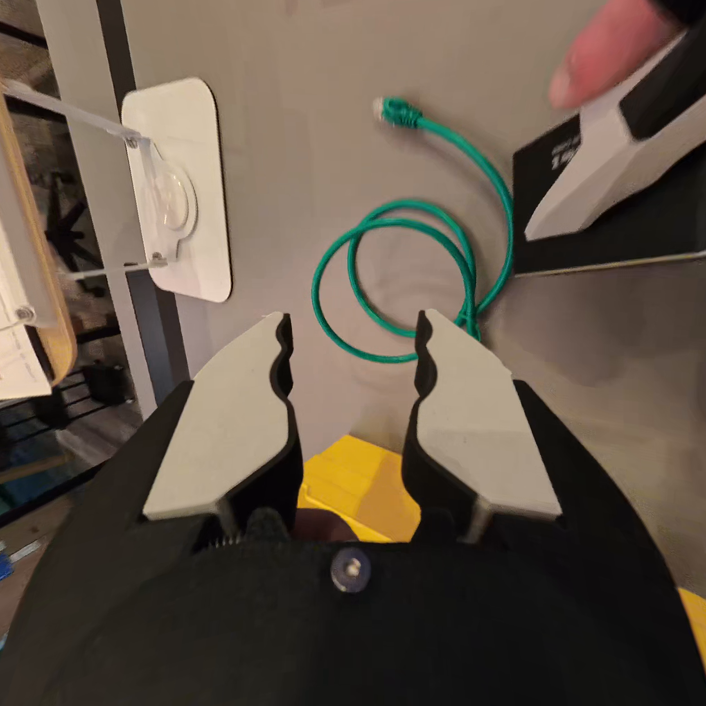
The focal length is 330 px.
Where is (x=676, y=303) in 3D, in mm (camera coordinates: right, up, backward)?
(189, 30, -191)

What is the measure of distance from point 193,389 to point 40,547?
3.948 metres

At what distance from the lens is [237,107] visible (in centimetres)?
30.2

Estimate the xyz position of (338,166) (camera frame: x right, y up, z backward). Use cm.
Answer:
(-1.2, 15.8, -27.0)

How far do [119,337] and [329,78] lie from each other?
92.36 inches

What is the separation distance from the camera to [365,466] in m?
0.310

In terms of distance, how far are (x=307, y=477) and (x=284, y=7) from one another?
0.383m

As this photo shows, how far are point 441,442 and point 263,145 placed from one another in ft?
1.084

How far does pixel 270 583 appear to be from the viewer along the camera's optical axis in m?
0.049

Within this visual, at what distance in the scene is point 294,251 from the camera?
1.060ft

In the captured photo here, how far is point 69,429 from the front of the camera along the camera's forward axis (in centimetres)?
324.0

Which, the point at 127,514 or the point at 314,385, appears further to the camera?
the point at 314,385

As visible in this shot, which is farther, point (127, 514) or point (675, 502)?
point (675, 502)

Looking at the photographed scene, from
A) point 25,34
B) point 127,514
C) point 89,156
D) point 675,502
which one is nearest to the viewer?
point 127,514

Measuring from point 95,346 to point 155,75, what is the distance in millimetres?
2543

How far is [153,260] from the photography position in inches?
15.61

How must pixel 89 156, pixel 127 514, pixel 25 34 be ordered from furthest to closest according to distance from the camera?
pixel 25 34 → pixel 89 156 → pixel 127 514

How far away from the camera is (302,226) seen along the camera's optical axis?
309 millimetres

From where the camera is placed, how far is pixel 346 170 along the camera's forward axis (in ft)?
0.881

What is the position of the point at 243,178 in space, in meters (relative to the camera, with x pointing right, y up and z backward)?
(-0.110, 0.177, -0.326)

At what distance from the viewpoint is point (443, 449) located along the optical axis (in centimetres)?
7.2

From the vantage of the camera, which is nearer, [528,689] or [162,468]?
[528,689]

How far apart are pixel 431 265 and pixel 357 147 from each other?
0.366ft
